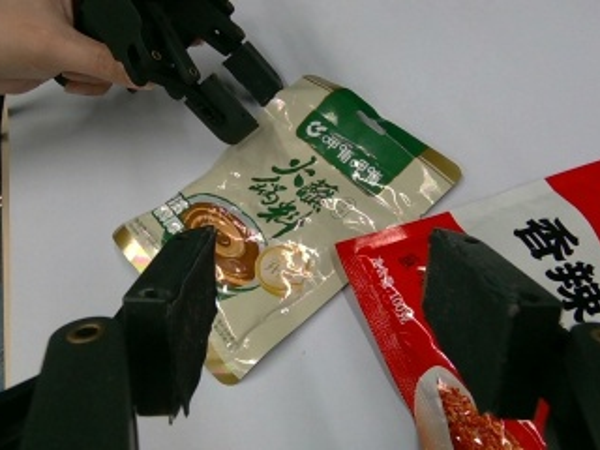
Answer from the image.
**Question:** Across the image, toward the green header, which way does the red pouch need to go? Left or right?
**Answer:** left

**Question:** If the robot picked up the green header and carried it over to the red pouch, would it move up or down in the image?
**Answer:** down

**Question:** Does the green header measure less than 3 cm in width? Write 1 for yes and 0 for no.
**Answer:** 0

